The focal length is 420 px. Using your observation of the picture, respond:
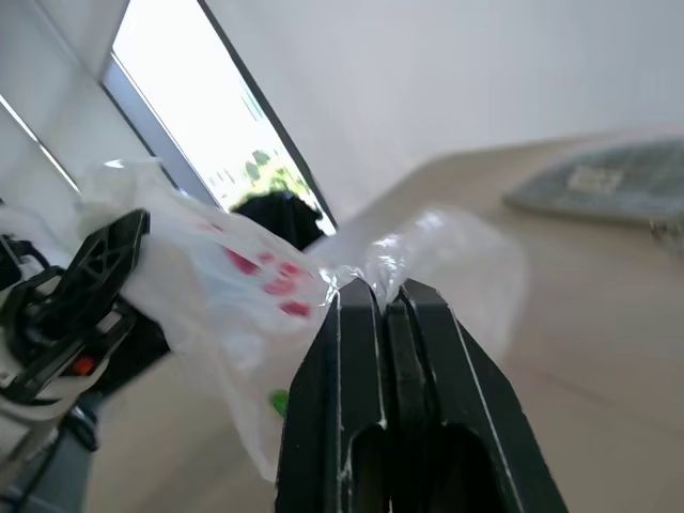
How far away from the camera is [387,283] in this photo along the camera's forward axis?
0.304ft

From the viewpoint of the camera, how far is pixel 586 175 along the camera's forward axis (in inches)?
16.75

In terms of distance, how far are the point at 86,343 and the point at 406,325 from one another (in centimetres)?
22.2

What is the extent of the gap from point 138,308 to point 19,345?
0.064m

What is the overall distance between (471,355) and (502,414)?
1.0 centimetres

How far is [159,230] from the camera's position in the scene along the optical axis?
0.230 m

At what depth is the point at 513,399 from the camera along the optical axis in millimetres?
61

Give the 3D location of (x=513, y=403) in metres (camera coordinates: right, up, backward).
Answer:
(0.026, -0.021, -0.060)

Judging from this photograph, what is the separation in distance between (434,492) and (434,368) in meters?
0.018

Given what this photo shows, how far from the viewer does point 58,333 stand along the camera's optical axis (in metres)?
0.225

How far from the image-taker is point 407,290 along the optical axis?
0.274 ft

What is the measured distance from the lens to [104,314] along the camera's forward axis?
0.754 ft

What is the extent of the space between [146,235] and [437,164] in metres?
0.694

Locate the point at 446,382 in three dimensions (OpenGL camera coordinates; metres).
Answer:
(0.016, -0.018, -0.061)

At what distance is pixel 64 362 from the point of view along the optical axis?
22.9 centimetres

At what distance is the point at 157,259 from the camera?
0.222m

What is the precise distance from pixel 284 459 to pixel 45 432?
0.853 feet

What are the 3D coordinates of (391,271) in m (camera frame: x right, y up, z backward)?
(0.013, -0.004, -0.098)
